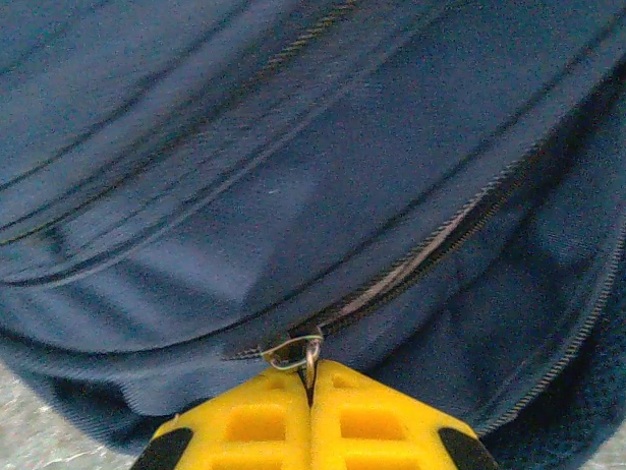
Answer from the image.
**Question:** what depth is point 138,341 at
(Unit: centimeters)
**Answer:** approximately 12.0 centimeters

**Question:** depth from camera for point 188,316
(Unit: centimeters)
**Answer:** approximately 11.5 centimeters

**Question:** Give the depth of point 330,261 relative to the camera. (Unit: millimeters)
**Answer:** approximately 107 millimeters

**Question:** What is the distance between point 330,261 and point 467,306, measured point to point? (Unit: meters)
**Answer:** approximately 0.054 meters

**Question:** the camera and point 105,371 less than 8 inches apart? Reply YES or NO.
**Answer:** YES

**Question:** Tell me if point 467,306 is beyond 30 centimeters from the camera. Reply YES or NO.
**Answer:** NO

